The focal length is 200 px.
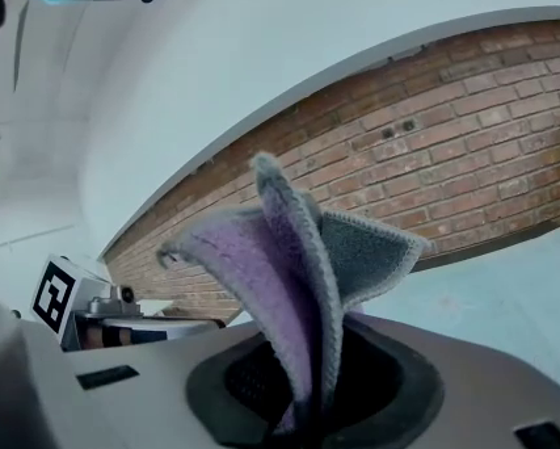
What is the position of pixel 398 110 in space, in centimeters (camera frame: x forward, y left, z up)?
(50.2, -36.5, 36.7)

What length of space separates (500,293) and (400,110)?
1.918ft

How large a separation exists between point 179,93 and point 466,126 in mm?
1188

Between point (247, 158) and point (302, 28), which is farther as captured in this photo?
point (247, 158)

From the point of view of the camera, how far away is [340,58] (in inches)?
17.14

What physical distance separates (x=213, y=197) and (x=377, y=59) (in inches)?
36.60

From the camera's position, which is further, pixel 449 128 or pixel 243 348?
pixel 449 128

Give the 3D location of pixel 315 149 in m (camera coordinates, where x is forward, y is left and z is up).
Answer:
(0.682, -0.122, 0.275)

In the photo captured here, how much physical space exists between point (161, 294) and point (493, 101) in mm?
2456

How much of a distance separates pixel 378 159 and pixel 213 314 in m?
1.35

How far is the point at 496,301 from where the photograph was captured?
238 mm

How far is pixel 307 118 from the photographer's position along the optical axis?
2.191ft

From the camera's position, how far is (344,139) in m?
0.62

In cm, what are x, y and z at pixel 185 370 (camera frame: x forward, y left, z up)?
(5.7, 3.3, -4.8)

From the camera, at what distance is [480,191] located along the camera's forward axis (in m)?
0.41

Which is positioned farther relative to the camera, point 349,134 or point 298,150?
point 298,150

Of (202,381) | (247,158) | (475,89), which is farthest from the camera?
(247,158)

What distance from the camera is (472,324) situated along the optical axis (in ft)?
0.78

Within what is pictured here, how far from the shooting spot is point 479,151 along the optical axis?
15.33 inches

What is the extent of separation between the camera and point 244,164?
868 mm

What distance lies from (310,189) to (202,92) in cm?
61.6

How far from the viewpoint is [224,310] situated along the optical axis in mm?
1217

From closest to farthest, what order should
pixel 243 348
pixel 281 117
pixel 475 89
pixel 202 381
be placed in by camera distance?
pixel 202 381
pixel 243 348
pixel 475 89
pixel 281 117
